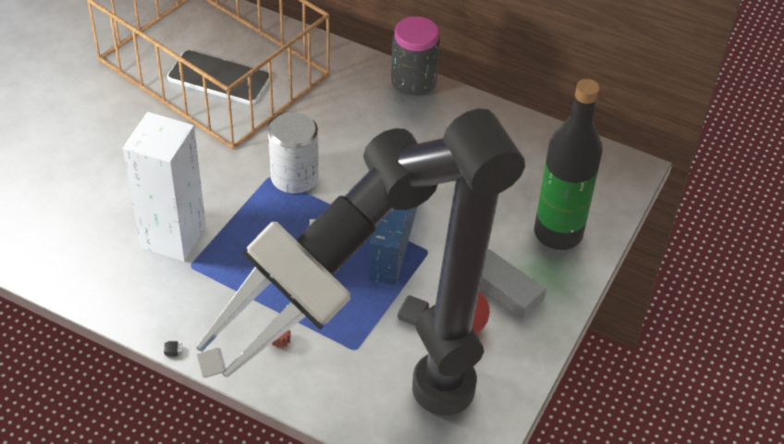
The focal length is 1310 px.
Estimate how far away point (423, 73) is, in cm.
212.3
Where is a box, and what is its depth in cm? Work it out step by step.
Position in the image: (165, 185)
Endpoints: (130, 191), (199, 182)
Size in pixels = √((199 - 130)² + (191 - 182)²) = 70 px
Actual size ≈ 9.9 cm
Depth = focal length · actual size / size in pixels = 1310 · 9.9 / 70 = 185.3 cm
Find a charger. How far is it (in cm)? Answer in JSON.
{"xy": [411, 309], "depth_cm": 186.3}
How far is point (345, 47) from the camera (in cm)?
223.6
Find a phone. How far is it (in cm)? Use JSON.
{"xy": [222, 73], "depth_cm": 217.3}
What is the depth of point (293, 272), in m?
1.512
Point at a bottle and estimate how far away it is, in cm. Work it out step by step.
Position in the image: (569, 174)
Endpoints: (546, 159), (597, 169)
Size in pixels = √((597 - 546)² + (169 - 159)²) = 52 px
Actual size ≈ 7.2 cm
Depth = focal length · actual size / size in pixels = 1310 · 7.2 / 52 = 181.4 cm
